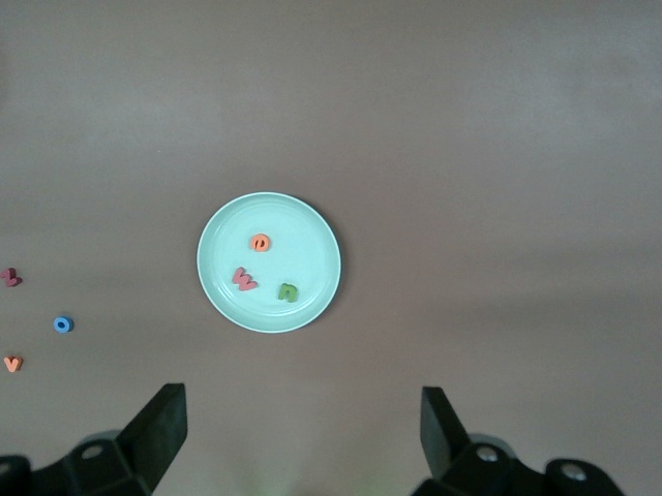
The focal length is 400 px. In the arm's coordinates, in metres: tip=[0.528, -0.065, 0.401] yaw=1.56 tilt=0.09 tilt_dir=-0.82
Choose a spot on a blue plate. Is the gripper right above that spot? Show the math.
Blue plate: at (302, 257)
Where the gripper would land: (342, 240)
Offset right in the image ~ -0.056 m
Offset up in the image ~ -0.024 m
Image right, in the arm's axes = (cos(yaw), sin(yaw)) = (cos(1.56), sin(1.56)) = (0.011, 1.000)
Image up, in the arm's axes = (-sin(yaw), cos(yaw)) = (-1.000, 0.011)
Move = offset right * image right + offset up * image up = -0.056 * (0.011, 1.000) + (-0.024) * (-1.000, 0.011) = (0.023, -0.056) m
Goal = tip + move = (0.528, -0.065) + (0.023, -0.056) = (0.551, -0.121) m
Length of the move = sqrt(0.023**2 + (-0.056)**2) = 0.061 m
Lined up (within 0.02 m)? 0.061 >= 0.02, so no
